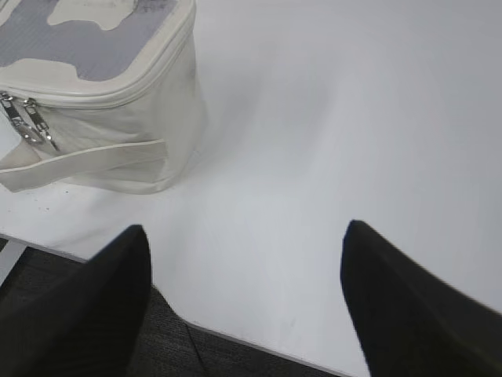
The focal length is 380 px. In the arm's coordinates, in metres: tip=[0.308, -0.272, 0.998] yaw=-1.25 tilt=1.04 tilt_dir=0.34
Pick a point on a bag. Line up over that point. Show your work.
Bag: pixel (102, 102)
Spot straight below the gripper: (253, 370)
Error right in the picture ~ -0.105 m
Error up in the picture ~ 0.157 m
Picture right, in the arm's axes = (cos(yaw), sin(yaw)) = (cos(-1.25), sin(-1.25)) = (0.315, -0.949)
Picture up, in the arm's axes = (-sin(yaw), cos(yaw)) = (0.949, 0.315)
Move = error right * picture right + error up * picture up = -0.105 * (0.315, -0.949) + 0.157 * (0.949, 0.315) = (0.116, 0.149) m
Goal = tip + move = (0.308, -0.272) + (0.116, 0.149) = (0.424, -0.123) m
Length of the move = sqrt(0.116**2 + 0.149**2) = 0.189 m
Lined up already (within 0.02 m)? 0.189 >= 0.02, so no
